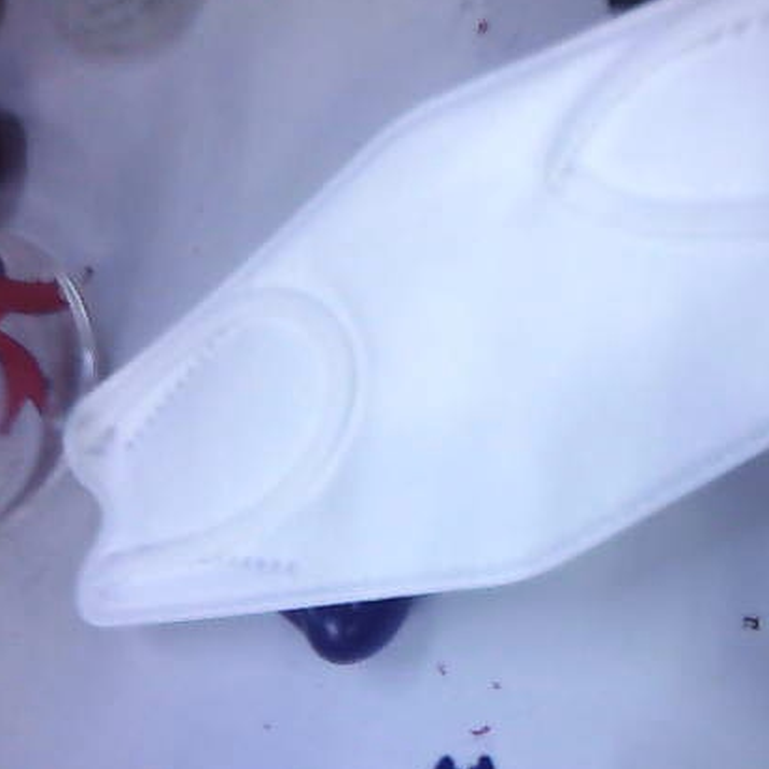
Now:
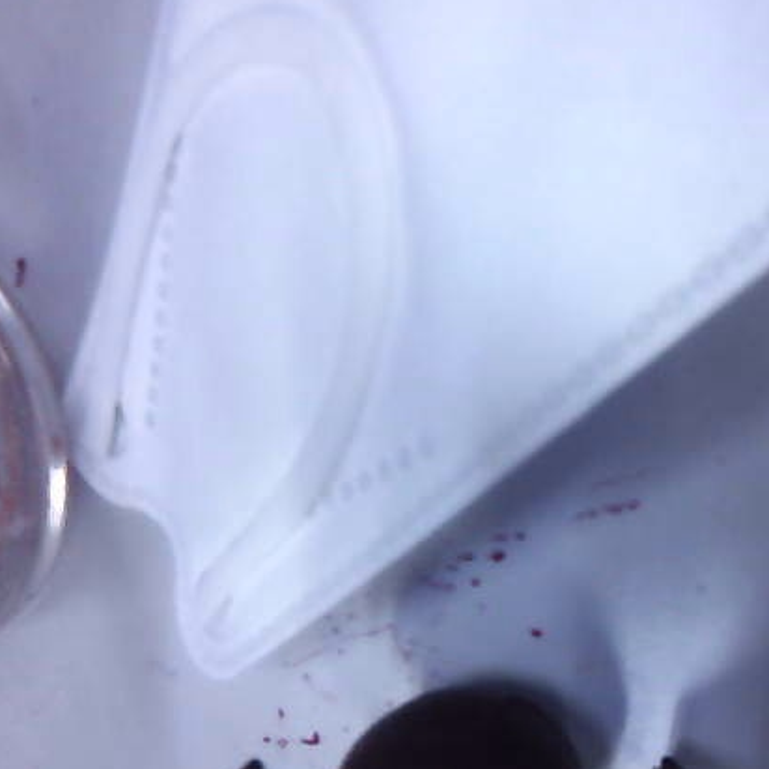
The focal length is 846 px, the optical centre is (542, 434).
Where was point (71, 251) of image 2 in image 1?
[125, 262]
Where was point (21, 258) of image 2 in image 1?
[90, 267]
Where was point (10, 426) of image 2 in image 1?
[68, 358]
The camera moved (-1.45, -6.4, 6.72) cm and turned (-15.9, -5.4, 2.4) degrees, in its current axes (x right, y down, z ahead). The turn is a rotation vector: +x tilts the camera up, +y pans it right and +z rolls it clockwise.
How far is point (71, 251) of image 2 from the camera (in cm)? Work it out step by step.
Match in image 1: (125, 262)
Lens distortion: small
Without the rotation = (125, 262) rotated by (15.9, 5.4, -2.4) degrees = (173, 28)
Disparity in y = 28 − 251 = -223 px
Pixels from centre = 28 − 434 = -406 px
Depth = (focal length × move down − pixels from centre × move ahead) / disparity = (846 × (-6.4) − (-406) × 6.72) / (-223) = (-5414.4 − (-2728.32)) / (-223) = -2686.08 / (-223) = 12.0 cm
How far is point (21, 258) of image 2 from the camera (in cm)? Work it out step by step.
Match in image 1: (90, 267)
Lens distortion: small
Without the rotation = (90, 267) rotated by (15.9, 5.4, -2.4) degrees = (139, 36)
Disparity in y = 36 − 258 = -222 px
Pixels from centre = 36 − 434 = -398 px
Depth = (focal length × move down − pixels from centre × move ahead) / disparity = (846 × (-6.4) − (-398) × 6.72) / (-222) = (-5414.4 − (-2674.56)) / (-222) = -2739.84 / (-222) = 12.3 cm
